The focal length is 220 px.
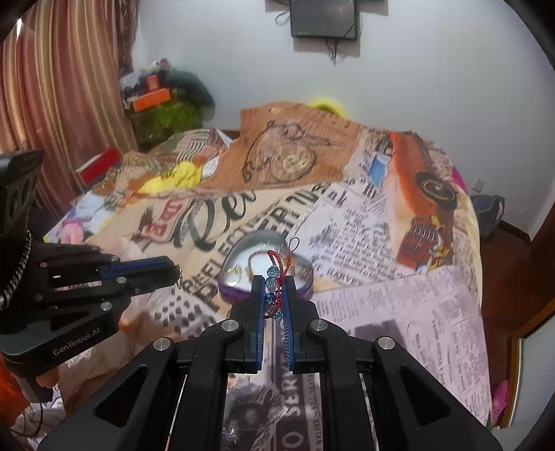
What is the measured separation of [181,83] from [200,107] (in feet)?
1.123

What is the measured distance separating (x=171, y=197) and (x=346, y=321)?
361 mm

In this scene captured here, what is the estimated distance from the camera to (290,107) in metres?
0.678

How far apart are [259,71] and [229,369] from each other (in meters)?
1.607

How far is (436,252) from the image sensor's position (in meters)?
0.271

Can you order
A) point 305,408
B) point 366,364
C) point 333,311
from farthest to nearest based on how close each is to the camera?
point 333,311
point 305,408
point 366,364

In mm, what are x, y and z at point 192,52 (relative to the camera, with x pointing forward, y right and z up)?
(1228, -656, 1390)

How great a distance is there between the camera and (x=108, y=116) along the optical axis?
3.942 feet

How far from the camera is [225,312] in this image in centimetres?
21.4

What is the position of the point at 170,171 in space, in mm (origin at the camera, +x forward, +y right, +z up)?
(610, -332, 171)

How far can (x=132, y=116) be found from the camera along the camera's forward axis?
1272 mm

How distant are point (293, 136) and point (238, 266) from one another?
1.589 ft

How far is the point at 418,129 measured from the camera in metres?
1.067

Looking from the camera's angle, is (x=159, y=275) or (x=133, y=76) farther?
(x=133, y=76)

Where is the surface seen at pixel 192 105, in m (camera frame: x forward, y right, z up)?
(1.463, -0.667, 0.971)

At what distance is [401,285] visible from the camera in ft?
0.780

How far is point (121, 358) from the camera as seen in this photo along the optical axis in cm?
14.5

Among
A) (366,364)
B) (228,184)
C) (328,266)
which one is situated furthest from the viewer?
(228,184)

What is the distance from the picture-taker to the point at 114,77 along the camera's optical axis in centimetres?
109.2

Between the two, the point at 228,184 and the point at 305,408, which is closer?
the point at 305,408

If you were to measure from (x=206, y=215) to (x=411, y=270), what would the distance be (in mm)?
324

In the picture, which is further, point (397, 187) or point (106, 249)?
point (397, 187)

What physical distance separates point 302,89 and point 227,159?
938mm
